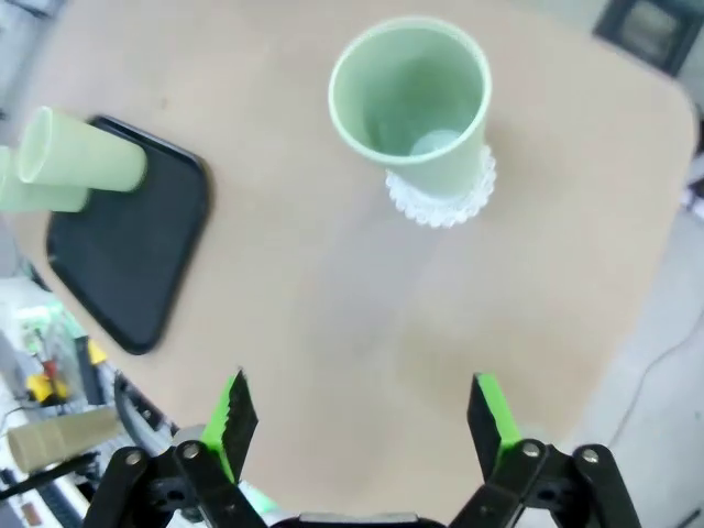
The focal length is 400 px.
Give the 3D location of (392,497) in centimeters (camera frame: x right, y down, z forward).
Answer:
(3.5, 22.4, 35.9)

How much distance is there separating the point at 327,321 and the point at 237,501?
303mm

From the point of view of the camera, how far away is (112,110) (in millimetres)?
492

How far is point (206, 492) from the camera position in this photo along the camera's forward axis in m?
0.076

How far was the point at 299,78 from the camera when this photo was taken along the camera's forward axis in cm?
38.8

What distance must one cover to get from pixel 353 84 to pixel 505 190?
17.1 cm

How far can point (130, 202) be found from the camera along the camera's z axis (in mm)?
461

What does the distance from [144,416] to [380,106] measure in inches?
26.56

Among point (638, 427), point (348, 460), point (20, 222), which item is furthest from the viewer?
point (638, 427)

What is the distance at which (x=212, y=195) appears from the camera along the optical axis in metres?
0.421

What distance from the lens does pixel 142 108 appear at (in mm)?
468

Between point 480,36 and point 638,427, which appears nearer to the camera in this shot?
point 480,36

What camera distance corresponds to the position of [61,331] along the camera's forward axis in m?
0.742

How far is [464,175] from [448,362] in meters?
0.165

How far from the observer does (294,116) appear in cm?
38.9

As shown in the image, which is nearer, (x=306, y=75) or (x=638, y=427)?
(x=306, y=75)

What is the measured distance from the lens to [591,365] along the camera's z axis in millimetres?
299

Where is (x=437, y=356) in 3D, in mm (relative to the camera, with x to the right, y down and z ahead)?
(70, 72, 344)

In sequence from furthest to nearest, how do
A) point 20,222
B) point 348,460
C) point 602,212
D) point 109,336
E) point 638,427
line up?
point 638,427 → point 20,222 → point 109,336 → point 348,460 → point 602,212

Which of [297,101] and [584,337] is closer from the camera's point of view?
[584,337]

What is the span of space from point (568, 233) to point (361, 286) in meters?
0.190

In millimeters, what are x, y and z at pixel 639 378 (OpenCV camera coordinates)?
(808, 297, 919)

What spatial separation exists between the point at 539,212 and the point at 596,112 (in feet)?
0.365
